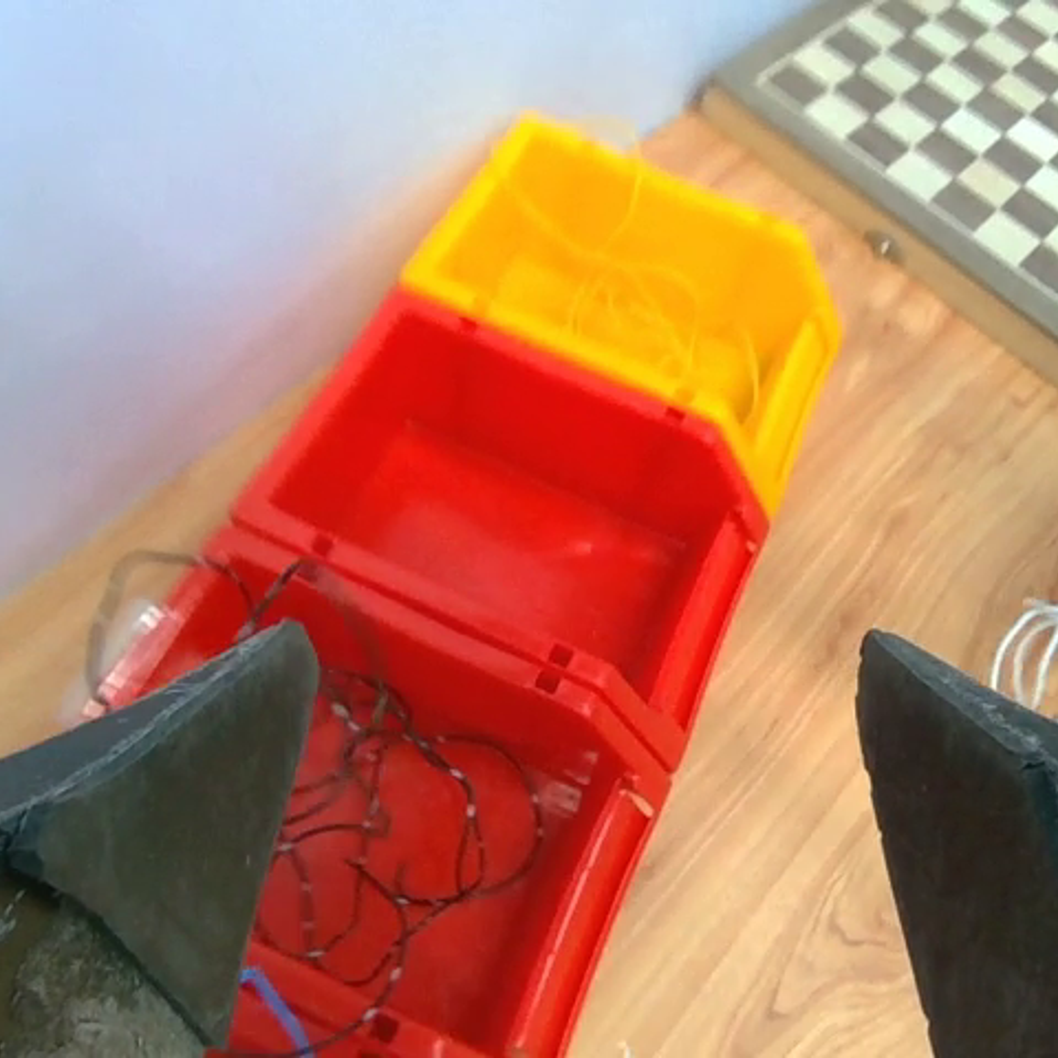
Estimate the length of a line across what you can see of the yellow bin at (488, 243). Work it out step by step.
Physical span ~ 18.5 cm
Edge pixels: (472, 178), (818, 393)
Apparent span = sqrt((818 - 472)**2 + (393 - 178)**2) = 407 px
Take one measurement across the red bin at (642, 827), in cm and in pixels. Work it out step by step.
Physical span ~ 11.6 cm
Edge pixels: (278, 988), (447, 627)
Apparent span = sqrt((447 - 278)**2 + (988 - 627)**2) = 399 px
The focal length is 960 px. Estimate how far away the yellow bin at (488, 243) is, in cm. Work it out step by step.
Distance from the camera = focal length * physical span / apparent span = 960 * 18.5 / 407 = 43.6 cm
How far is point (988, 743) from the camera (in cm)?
10.1
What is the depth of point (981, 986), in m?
0.102
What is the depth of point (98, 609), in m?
0.382
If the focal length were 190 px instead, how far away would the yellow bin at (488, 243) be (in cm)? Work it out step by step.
Distance from the camera = focal length * physical span / apparent span = 190 * 18.5 / 407 = 8.6 cm
